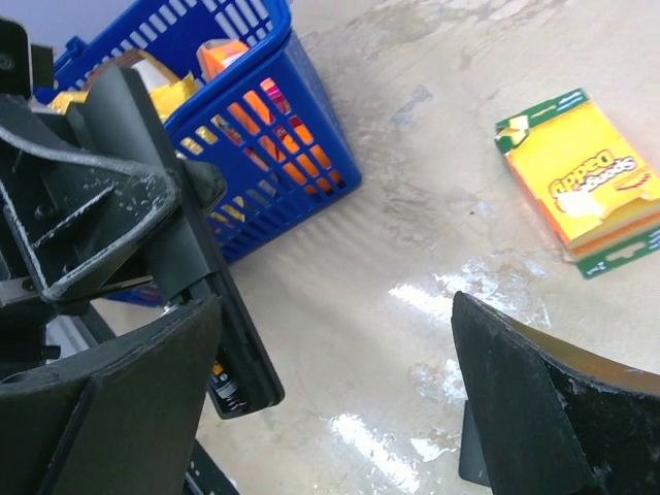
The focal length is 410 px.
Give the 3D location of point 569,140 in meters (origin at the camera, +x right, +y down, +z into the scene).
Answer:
(0.177, -0.086, 0.307)

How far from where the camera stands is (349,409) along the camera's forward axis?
358 millimetres

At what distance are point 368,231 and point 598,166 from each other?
0.210 meters

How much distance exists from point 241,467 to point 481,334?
35.2cm

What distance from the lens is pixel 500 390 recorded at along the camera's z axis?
10.3cm

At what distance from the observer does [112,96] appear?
0.160 meters

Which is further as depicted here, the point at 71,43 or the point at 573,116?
the point at 71,43

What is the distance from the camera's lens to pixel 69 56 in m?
0.482

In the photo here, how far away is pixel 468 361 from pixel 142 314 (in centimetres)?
52.1

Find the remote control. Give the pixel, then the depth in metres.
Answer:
(233, 345), 0.155 metres

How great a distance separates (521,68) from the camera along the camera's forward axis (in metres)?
0.412

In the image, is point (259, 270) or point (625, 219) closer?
point (625, 219)

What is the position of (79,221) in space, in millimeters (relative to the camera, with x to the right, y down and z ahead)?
(-107, -13, 166)

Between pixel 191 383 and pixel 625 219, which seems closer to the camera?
pixel 191 383

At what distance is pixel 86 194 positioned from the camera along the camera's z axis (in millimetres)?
168

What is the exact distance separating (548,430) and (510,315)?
26.3 cm

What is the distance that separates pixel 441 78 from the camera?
1.501 ft

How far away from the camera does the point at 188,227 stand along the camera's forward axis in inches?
6.04
